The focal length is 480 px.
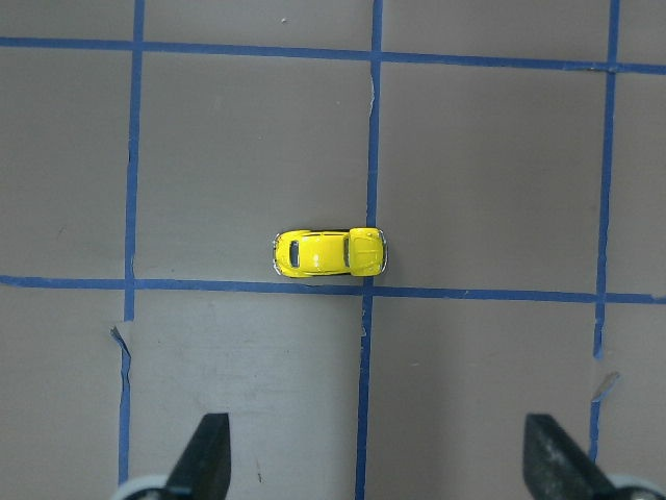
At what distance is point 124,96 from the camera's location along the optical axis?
1.587 ft

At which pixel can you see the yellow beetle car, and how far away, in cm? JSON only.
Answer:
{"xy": [329, 253], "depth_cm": 45.2}

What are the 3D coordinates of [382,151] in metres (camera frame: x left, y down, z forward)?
(-0.046, -0.100, 0.492)

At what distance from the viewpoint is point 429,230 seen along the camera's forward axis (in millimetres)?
495

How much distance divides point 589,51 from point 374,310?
13.68 inches

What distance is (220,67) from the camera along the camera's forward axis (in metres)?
0.486

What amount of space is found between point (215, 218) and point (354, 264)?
0.150 m

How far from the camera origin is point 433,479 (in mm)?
498

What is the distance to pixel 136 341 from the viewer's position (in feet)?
1.600

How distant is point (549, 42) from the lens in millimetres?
494

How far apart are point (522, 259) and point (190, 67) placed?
391mm

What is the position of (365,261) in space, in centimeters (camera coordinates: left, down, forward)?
(-2.7, 1.2, 46.3)

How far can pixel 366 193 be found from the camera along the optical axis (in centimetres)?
49.3

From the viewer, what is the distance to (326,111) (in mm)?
490

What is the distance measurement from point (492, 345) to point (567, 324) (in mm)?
81
